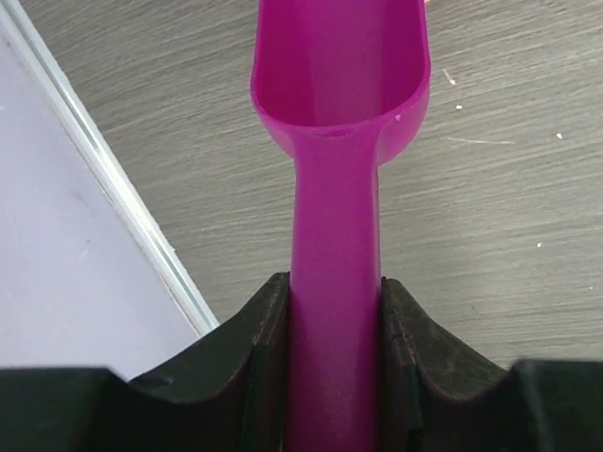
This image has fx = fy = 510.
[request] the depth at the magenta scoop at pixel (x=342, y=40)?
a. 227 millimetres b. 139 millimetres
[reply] b.
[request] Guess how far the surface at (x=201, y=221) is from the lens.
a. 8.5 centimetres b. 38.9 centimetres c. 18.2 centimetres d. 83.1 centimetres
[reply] b.
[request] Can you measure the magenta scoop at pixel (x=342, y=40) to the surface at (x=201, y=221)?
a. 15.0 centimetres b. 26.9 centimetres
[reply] b.
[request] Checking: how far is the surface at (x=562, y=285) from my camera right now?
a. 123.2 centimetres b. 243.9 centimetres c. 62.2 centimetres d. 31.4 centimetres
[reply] d.
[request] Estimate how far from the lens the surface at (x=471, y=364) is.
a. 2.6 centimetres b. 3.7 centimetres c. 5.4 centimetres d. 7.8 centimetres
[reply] d.
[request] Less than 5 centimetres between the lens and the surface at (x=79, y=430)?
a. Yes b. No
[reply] a.
